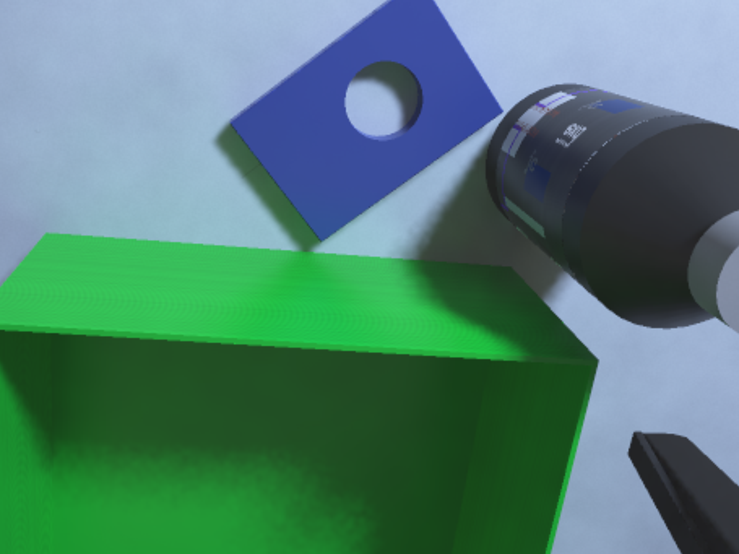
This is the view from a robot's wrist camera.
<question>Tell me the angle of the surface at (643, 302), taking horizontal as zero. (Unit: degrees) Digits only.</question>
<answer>57</answer>
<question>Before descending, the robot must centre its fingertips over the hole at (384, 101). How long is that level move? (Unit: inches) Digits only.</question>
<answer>2</answer>
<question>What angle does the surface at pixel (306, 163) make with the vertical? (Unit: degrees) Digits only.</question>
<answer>90</answer>
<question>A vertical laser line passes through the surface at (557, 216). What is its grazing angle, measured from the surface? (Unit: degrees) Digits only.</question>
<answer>0</answer>
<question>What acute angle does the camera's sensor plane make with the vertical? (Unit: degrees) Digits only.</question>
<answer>68</answer>
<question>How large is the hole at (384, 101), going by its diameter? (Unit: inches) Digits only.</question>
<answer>1</answer>
